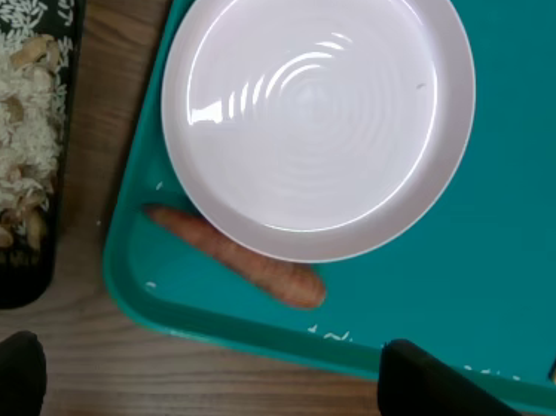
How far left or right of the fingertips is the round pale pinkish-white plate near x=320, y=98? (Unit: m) right 0.065
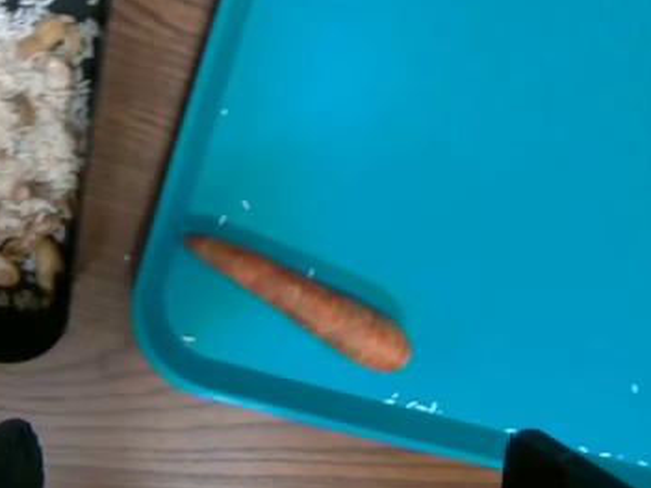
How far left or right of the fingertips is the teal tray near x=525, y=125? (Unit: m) right 0.126
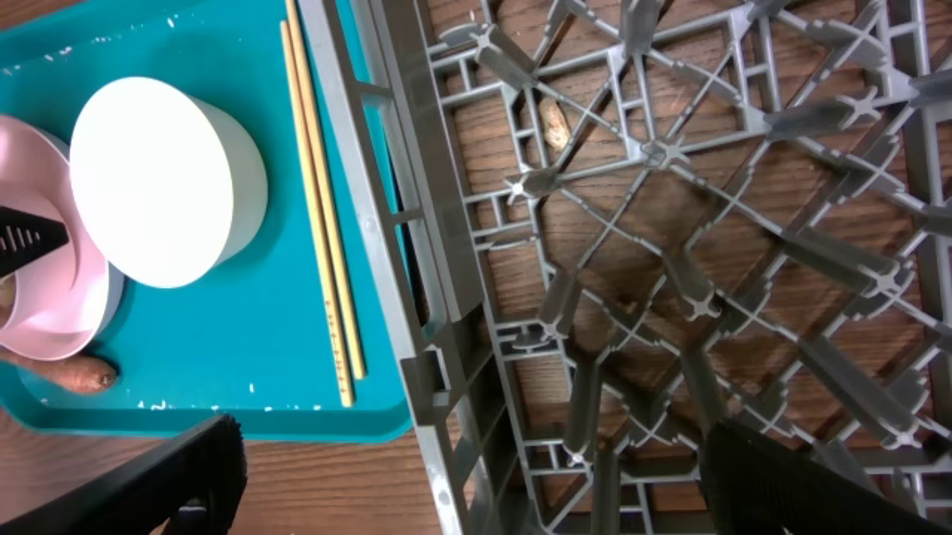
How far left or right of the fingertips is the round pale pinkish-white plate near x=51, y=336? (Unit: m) left 0.338
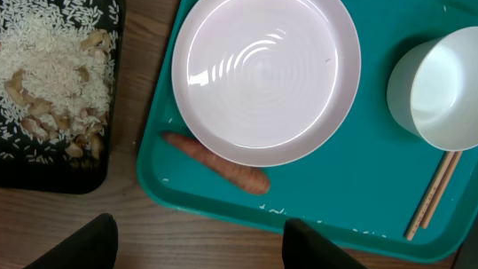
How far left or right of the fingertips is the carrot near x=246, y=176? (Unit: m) right 0.047
